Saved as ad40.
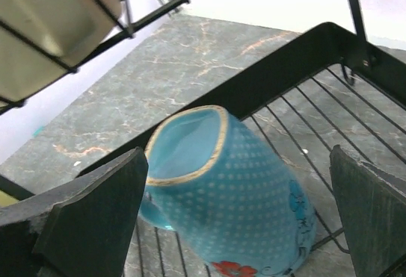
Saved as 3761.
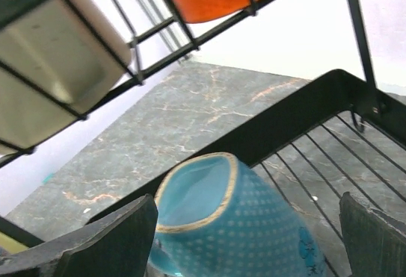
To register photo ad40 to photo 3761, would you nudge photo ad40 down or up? down
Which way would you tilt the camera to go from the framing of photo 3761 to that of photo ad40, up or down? down
